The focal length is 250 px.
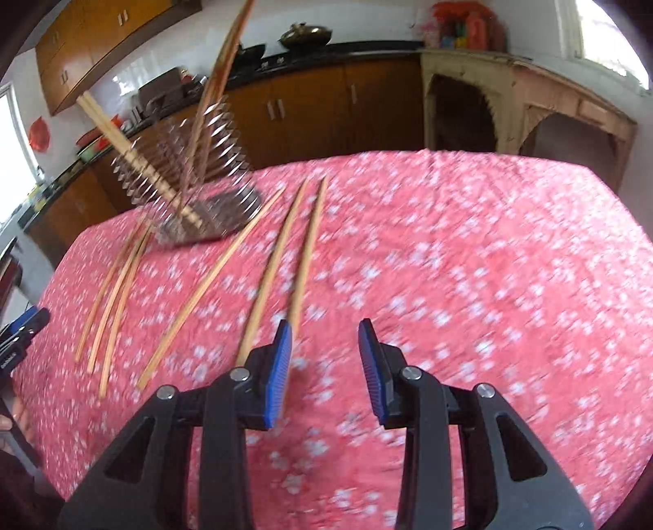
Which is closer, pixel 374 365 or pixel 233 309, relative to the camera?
pixel 374 365

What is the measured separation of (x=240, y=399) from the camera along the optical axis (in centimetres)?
6.6

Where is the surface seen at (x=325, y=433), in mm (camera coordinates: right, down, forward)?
(0, 91, 114)

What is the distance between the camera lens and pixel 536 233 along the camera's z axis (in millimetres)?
181

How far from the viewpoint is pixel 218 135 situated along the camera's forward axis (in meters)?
0.18

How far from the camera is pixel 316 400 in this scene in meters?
0.13

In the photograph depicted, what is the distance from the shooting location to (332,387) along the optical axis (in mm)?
132

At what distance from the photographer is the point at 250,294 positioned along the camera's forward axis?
18.9cm

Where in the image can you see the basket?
(192,179)

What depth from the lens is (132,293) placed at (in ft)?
0.70

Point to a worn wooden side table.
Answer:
[527, 94]

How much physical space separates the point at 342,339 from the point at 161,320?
15.9cm

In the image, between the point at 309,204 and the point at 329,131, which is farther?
the point at 329,131

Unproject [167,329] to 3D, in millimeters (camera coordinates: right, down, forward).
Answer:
(-133, 54, 176)

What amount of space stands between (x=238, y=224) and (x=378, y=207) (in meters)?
0.14

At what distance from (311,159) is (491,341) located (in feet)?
4.41

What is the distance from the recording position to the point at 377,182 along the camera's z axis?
26.8cm

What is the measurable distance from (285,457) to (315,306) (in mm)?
102

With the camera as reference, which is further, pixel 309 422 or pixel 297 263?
pixel 297 263
